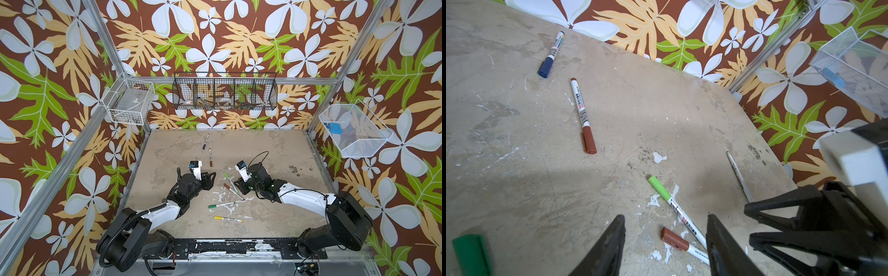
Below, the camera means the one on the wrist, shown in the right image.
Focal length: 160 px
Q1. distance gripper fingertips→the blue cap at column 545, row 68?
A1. 290 mm

